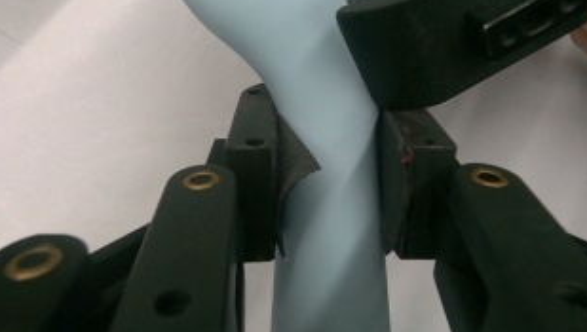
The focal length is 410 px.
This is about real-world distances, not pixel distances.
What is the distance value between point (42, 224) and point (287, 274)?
0.127 meters

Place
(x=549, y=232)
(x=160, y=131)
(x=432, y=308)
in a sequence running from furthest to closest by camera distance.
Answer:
(x=160, y=131) → (x=432, y=308) → (x=549, y=232)

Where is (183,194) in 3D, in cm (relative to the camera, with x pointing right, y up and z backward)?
(-1.9, -0.5, -7.2)

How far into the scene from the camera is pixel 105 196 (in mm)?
174

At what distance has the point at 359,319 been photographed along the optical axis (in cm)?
9.1

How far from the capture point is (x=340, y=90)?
80 millimetres

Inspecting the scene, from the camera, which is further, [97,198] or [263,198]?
[97,198]

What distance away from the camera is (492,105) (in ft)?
0.592

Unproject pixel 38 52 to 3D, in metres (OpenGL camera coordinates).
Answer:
(-0.121, 0.054, -0.195)

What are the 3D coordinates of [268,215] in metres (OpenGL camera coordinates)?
(-0.005, -0.009, -0.081)

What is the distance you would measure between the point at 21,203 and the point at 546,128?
0.742ft

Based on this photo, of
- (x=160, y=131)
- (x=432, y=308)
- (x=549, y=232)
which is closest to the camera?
(x=549, y=232)

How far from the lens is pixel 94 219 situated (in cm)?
17.1

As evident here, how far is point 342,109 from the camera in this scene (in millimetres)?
82

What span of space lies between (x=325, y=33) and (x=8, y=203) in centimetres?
16.5

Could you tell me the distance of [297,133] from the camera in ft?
0.293

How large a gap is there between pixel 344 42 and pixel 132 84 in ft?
0.464

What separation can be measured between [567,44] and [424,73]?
166 mm

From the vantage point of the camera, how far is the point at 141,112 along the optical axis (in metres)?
0.184

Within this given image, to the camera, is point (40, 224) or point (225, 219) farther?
point (40, 224)

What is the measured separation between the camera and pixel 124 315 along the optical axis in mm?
48

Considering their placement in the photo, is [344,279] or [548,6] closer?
[548,6]

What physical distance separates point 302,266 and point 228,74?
4.73 inches
